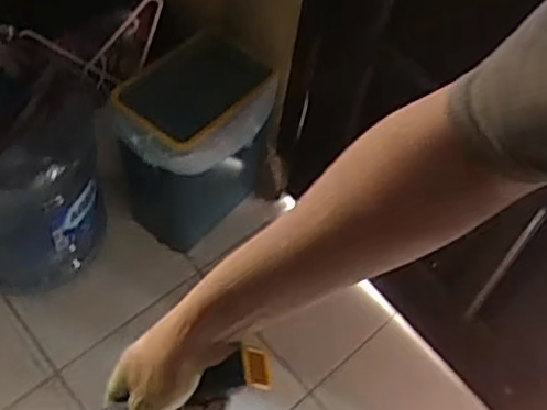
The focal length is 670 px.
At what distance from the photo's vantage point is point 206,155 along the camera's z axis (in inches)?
40.76

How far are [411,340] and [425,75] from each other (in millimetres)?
498

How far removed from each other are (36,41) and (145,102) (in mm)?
232

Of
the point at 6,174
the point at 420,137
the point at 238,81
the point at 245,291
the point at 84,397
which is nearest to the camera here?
the point at 420,137

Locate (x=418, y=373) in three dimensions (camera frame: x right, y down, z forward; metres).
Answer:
(0.247, 0.284, 1.180)

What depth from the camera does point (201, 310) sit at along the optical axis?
434 millimetres

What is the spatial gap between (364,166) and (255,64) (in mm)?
858

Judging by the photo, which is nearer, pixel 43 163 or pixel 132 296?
pixel 43 163

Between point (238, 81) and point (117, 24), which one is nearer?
point (117, 24)

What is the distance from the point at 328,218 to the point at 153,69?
2.695 ft

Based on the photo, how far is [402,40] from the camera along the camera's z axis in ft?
2.778

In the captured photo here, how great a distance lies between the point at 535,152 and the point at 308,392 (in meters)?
0.887

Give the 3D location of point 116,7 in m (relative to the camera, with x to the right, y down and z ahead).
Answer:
(-0.261, -0.328, 1.069)

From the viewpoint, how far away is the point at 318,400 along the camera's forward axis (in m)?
1.143

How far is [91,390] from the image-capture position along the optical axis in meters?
1.102

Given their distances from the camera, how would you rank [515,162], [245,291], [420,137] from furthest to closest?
[245,291] → [420,137] → [515,162]

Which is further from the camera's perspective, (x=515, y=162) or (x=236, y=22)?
(x=236, y=22)

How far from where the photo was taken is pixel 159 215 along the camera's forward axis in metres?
1.397

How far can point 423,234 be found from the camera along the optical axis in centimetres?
40.9

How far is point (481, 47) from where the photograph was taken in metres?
0.865

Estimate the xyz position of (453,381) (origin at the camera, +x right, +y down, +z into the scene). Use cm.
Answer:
(30.5, 29.6, 117.5)

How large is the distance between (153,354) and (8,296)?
80.1 cm

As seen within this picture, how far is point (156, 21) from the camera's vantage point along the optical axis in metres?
1.059
